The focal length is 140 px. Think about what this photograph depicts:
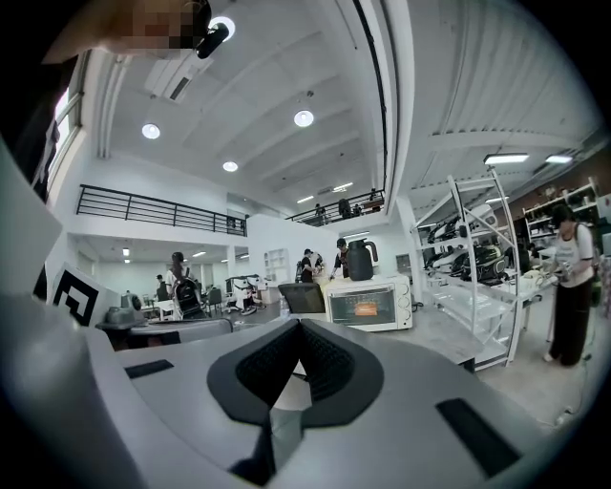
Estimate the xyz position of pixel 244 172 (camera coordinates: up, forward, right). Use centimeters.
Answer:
(324.4, 553.9, -241.3)

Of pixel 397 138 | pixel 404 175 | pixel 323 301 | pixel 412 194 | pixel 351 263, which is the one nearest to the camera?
pixel 351 263

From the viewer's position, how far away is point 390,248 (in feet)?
16.12

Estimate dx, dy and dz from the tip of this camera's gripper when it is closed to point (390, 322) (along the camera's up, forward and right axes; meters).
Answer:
(-0.330, 0.513, 0.468)

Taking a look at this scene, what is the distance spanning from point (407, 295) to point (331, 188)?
21.400 feet

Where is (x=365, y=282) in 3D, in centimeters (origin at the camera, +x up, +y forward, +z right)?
(-17.6, 68.7, 32.7)

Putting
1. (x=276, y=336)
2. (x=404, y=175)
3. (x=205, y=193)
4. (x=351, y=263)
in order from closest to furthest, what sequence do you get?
(x=276, y=336), (x=351, y=263), (x=404, y=175), (x=205, y=193)

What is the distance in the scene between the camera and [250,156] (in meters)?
4.78

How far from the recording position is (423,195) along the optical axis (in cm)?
313.3

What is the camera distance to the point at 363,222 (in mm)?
5206

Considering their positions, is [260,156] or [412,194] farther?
[260,156]

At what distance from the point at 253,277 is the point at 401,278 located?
16.631 ft

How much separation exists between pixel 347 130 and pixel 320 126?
1.01 meters

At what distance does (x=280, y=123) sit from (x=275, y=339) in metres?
5.44

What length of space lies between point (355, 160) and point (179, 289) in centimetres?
698.8

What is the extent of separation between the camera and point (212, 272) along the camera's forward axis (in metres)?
5.43

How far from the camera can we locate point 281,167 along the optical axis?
5.67 meters

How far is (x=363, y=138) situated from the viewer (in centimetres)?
420.7

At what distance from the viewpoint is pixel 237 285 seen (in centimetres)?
439.5

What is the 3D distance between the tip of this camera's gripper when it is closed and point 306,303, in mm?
1361

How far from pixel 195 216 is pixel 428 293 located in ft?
22.40

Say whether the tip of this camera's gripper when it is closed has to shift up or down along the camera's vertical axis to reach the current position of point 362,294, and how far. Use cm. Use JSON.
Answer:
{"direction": "down", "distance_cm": 18.6}

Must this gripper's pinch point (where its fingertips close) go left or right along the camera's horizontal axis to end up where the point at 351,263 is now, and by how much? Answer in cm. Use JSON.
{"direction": "right", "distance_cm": 29.2}

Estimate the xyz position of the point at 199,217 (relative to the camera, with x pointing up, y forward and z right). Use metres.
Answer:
(1.075, 4.386, -3.584)

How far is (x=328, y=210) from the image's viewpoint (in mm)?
6104

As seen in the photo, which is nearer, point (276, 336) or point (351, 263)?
point (276, 336)

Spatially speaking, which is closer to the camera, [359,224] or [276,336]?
[276,336]
